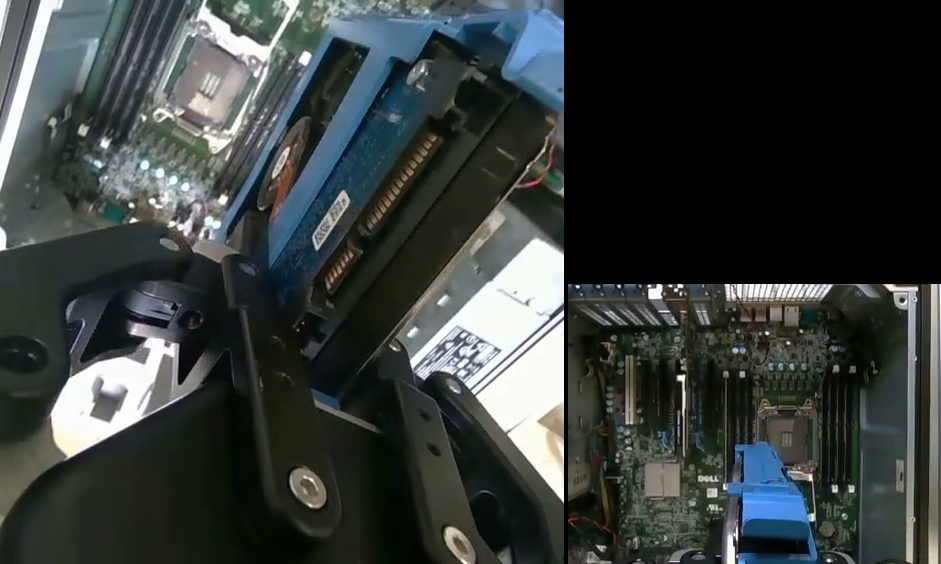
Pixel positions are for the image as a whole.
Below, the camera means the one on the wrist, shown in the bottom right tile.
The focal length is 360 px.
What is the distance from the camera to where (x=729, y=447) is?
0.454 metres

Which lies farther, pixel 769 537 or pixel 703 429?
pixel 703 429

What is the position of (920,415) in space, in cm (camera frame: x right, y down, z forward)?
(14.4, -0.7, 31.9)

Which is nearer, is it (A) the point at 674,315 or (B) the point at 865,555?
(A) the point at 674,315

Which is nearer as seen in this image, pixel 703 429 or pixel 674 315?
pixel 674 315

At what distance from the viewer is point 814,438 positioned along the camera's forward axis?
46.0cm

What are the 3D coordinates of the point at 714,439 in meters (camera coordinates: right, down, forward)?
(-0.052, 0.020, 0.454)

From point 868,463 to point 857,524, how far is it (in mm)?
86

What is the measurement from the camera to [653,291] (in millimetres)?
327

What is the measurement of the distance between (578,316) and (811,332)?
0.903ft

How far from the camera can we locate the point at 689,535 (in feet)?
1.501

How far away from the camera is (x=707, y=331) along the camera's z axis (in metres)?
0.450

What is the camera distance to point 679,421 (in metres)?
0.382

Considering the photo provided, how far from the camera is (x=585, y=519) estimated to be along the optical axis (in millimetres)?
372

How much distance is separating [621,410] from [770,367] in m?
0.196

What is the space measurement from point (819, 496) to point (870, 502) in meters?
0.062

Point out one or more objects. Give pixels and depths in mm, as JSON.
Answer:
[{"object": "motherboard", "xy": [710, 428], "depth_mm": 450}]

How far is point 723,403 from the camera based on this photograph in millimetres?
451
